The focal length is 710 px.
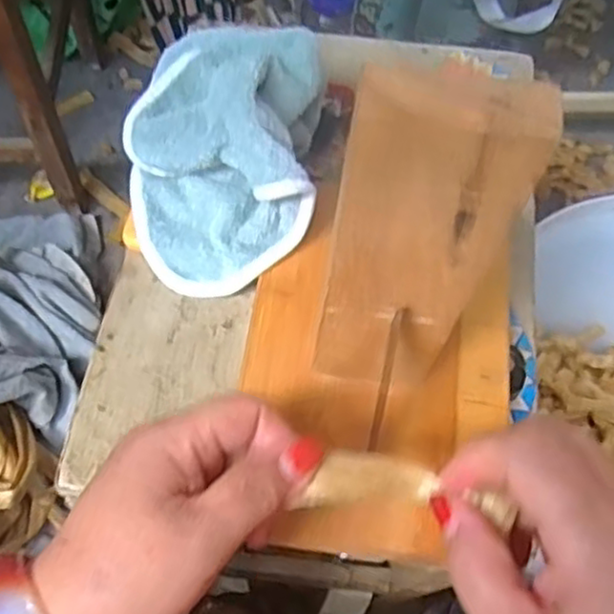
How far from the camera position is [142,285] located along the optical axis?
41.9 centimetres

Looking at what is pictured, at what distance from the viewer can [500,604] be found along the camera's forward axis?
0.24m

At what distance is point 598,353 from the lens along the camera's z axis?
0.77 m

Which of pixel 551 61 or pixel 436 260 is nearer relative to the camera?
pixel 436 260

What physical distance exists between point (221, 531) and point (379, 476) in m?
0.07

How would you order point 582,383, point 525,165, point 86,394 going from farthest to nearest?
point 582,383 → point 86,394 → point 525,165

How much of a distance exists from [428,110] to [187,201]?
0.788 ft

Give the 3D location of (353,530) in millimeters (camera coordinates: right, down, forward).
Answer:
(22, 106, 332)

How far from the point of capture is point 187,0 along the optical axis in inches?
35.97

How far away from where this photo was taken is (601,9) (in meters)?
1.27

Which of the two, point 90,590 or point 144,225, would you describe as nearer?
point 90,590

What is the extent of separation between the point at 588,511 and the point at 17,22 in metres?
0.73

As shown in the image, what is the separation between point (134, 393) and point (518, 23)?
0.80 m

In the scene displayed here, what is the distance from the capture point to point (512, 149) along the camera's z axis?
8.15 inches

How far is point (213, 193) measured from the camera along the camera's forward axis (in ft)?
1.37

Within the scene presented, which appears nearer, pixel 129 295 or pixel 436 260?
pixel 436 260

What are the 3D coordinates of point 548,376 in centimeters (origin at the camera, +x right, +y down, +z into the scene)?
(25.9, 7.6, 77.3)

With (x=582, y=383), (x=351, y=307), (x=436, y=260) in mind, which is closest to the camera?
(x=436, y=260)

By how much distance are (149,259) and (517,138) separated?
262 mm

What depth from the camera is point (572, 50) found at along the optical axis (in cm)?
120.2

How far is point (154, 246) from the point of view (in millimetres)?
417

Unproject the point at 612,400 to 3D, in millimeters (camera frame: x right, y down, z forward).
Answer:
(304, 95, 720)

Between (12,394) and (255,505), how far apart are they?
57.7 centimetres
